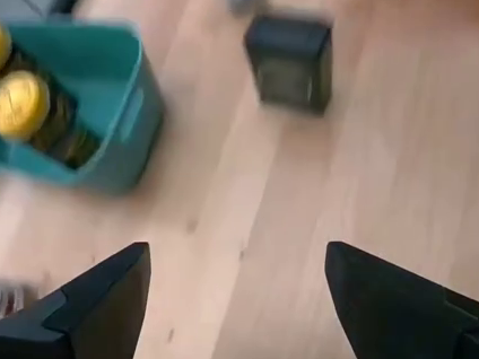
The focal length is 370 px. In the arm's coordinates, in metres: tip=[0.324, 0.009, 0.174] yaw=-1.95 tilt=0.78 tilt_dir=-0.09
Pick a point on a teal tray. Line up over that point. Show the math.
Teal tray: pixel (90, 54)
Spot straight below the gripper: (281, 313)
Offset right in the image ≈ -0.159 m
Offset up in the image ≈ 0.240 m
Image right, in the arm's axes = (cos(yaw), sin(yaw)) = (cos(-1.95), sin(-1.95)) = (-0.370, -0.929)
Image up, in the arm's axes = (-sin(yaw), cos(yaw)) = (0.929, -0.370)
Move = offset right × image right + offset up × image up = -0.159 × (-0.370, -0.929) + 0.240 × (0.929, -0.370) = (0.282, 0.059) m
Target = tip + move = (0.324, 0.009) + (0.282, 0.059) = (0.606, 0.068) m
Length of the move = √(0.282² + 0.059²) = 0.288 m
Lined up before moving (within 0.02 m)? 0.288 ≥ 0.02, so no
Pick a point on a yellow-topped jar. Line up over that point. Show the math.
Yellow-topped jar: pixel (33, 111)
Spot straight below the gripper: (281, 313)
Offset right in the image ≈ -0.158 m
Offset up in the image ≈ 0.135 m
Image right, in the arm's axes = (cos(yaw), sin(yaw)) = (cos(-1.95), sin(-1.95)) = (-0.370, -0.929)
Image up, in the arm's axes = (-sin(yaw), cos(yaw)) = (0.929, -0.370)
Move = offset right × image right + offset up × image up = -0.158 × (-0.370, -0.929) + 0.135 × (0.929, -0.370) = (0.184, 0.097) m
Target = tip + move = (0.324, 0.009) + (0.184, 0.097) = (0.508, 0.106) m
Length of the move = √(0.184² + 0.097²) = 0.208 m
Lined up before moving (within 0.02 m)? 0.208 ≥ 0.02, so no
